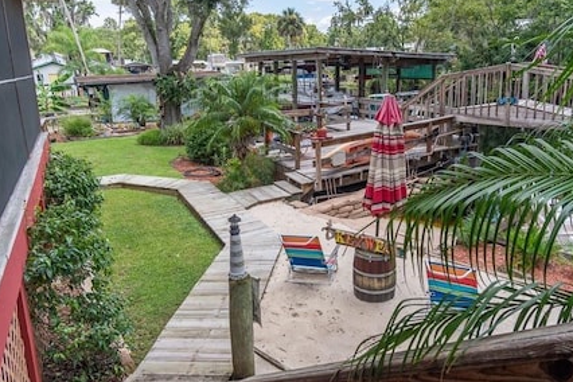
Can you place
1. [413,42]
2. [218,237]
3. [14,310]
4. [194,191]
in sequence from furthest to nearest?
[413,42]
[194,191]
[218,237]
[14,310]

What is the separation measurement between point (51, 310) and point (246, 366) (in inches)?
68.1

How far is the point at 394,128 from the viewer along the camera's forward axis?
523cm

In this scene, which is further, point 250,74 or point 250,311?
point 250,74

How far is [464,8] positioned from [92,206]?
721 inches

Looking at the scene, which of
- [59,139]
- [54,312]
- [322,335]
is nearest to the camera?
[54,312]

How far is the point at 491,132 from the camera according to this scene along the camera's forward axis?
12.0 meters

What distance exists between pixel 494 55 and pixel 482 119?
36.0 feet

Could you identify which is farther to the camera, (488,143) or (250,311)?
(488,143)

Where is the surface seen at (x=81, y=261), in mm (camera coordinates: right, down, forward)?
(-1750, 597, 3905)

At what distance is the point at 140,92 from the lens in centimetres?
2242

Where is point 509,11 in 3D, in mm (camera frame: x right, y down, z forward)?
(9512, -7661, 17383)

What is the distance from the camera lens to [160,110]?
17.1m

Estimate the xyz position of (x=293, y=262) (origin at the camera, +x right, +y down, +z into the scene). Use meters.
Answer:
(0.12, 0.96, 5.91)

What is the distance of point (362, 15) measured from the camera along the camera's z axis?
4030cm

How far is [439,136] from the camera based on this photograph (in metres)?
11.4

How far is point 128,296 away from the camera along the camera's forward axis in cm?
590

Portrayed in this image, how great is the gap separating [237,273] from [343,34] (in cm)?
4092

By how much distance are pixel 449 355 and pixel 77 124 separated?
19.8 metres

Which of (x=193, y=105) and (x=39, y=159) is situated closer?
(x=39, y=159)

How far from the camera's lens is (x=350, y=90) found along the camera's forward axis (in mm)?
27320

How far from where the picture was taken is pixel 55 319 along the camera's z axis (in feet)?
12.5

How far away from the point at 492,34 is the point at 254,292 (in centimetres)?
1950
